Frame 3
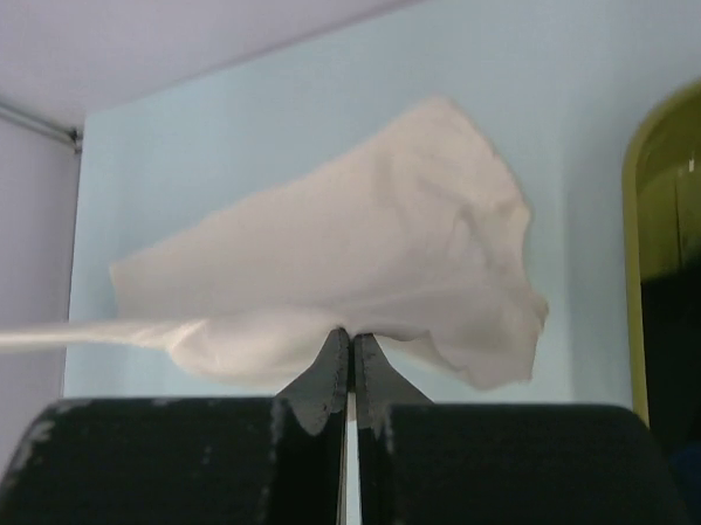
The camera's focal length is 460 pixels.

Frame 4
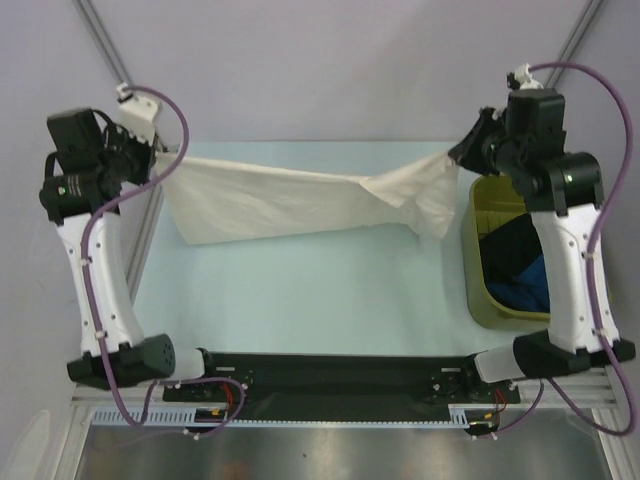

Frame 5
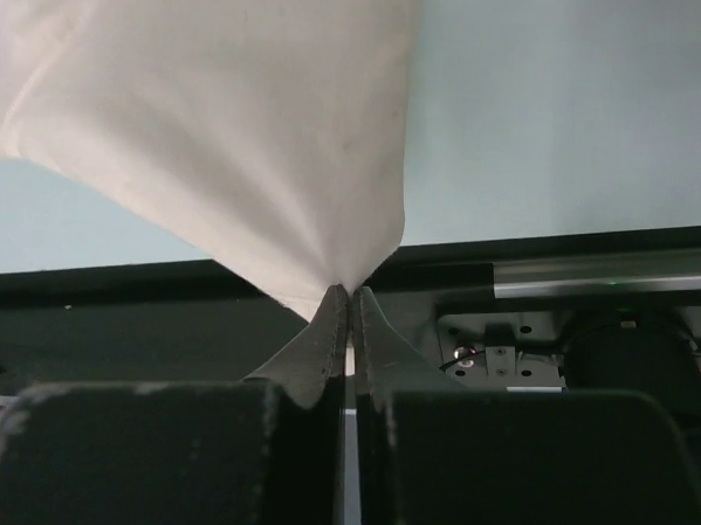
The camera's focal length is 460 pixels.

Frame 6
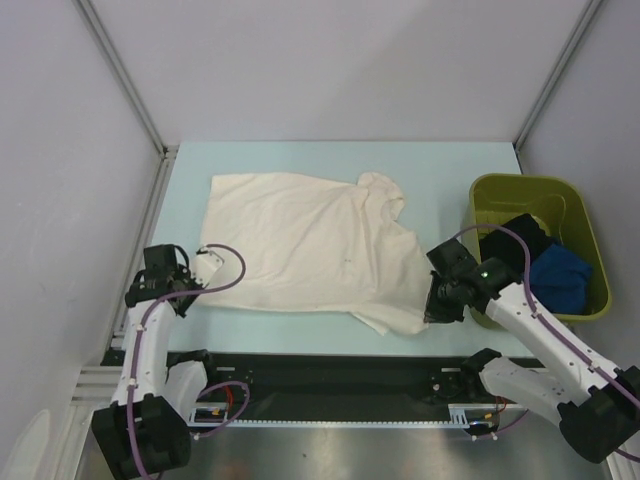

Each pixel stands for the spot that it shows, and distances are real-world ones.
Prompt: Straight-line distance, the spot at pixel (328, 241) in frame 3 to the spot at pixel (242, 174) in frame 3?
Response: 7.8 inches

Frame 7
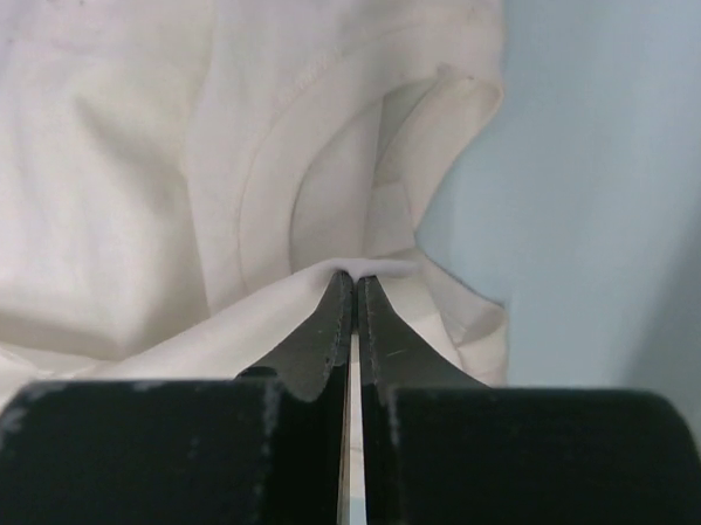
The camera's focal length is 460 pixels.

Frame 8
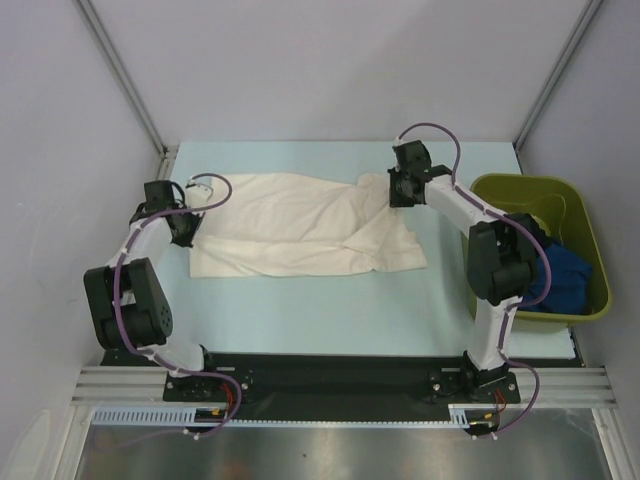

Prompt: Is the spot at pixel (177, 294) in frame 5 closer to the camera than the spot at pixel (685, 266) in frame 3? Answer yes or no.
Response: yes

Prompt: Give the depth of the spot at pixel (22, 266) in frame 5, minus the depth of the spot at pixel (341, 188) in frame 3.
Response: -8.7 inches

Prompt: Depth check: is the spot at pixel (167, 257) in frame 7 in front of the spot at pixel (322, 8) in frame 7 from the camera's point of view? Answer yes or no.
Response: no

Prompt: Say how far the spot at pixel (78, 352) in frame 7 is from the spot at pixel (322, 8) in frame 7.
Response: 7.1 inches

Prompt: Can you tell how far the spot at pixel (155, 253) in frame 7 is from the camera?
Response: 7.6 inches

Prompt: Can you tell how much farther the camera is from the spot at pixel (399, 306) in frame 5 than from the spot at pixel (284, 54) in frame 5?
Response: 4.2 inches

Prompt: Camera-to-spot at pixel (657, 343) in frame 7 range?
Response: 9.1 inches

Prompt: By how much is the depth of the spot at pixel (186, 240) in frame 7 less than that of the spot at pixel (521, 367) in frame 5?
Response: 3.6 inches

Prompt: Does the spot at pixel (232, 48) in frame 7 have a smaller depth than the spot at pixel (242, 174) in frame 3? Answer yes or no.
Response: yes

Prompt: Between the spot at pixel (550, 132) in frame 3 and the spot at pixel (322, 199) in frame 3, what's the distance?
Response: 11.1 inches

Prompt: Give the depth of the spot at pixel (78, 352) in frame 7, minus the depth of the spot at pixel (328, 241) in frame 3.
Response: -14.5 inches

